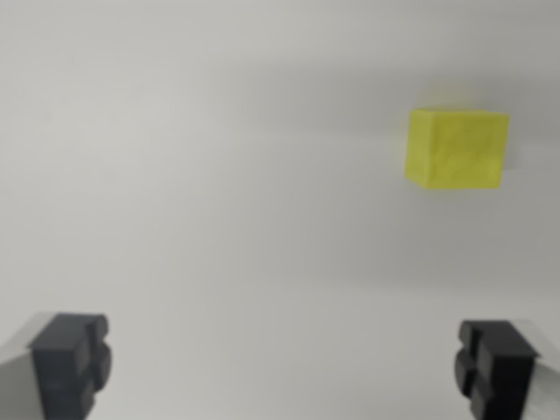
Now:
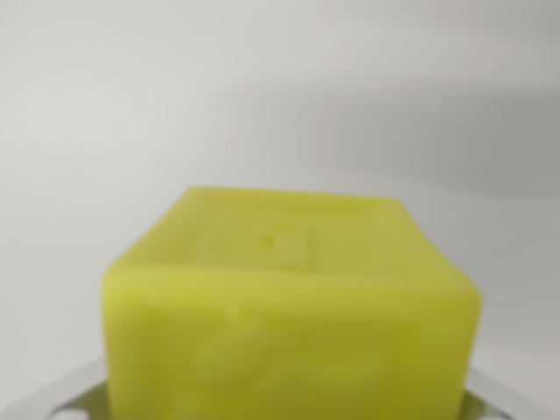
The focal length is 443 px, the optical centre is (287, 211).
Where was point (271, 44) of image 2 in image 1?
[431, 43]
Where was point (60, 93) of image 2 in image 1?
[267, 90]
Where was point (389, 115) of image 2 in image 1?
[519, 93]
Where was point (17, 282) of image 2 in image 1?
[221, 243]
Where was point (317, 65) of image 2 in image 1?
[465, 57]
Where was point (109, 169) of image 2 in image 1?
[300, 148]
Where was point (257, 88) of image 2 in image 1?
[418, 77]
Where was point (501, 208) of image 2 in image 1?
out of view
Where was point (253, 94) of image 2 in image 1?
[415, 82]
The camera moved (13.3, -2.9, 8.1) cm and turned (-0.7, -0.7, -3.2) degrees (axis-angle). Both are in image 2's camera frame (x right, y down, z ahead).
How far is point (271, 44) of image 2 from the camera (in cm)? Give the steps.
In image 1: (431, 43)
Lens distortion: small
With the camera's turn undone = (431, 43) rotated by (0.7, 0.7, 3.2) degrees = (447, 45)
Shift in x = 447 - 271 = 176 px
Pixels from centre = 447 - 287 = 160 px
Depth = (focal length · move right - pixels from centre · move ahead) / shift = (443 · 13.3 - 160 · 8.1) / 176 = (5891.9 - 1296) / 176 = 4595.9 / 176 = 26.1 cm
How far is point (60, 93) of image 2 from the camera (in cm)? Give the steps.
In image 1: (267, 90)
Lens distortion: small
With the camera's turn undone = (267, 90) rotated by (0.7, 0.7, 3.2) degrees = (279, 83)
Shift in x = 279 - 60 = 219 px
Pixels from centre = 279 - 287 = -8 px
Depth = (focal length · move right - pixels from centre · move ahead) / shift = (443 · 13.3 - (-8) · 8.1) / 219 = (5891.9 - (-64.8)) / 219 = 5956.7 / 219 = 27.2 cm
